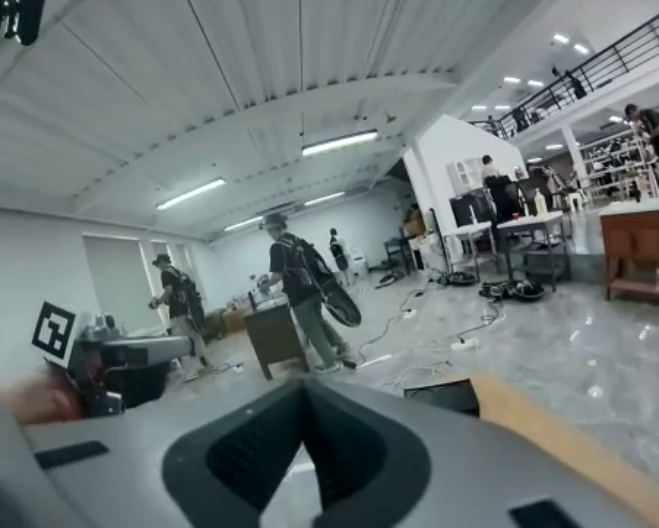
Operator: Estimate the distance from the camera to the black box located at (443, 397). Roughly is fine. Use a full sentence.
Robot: Measured from the camera, the black box located at (443, 397) is 0.6 metres away.
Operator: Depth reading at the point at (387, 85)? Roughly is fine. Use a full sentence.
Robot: In this image, the depth of the point at (387, 85) is roughly 2.2 metres.
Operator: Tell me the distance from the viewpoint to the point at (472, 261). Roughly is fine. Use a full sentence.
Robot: The point at (472, 261) lies at roughly 3.4 metres from the camera.
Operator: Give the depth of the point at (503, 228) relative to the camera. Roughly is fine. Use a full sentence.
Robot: The depth of the point at (503, 228) is 2.4 metres.
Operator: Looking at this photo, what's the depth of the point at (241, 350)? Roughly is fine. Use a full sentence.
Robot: The point at (241, 350) appears at a camera distance of 3.1 metres.
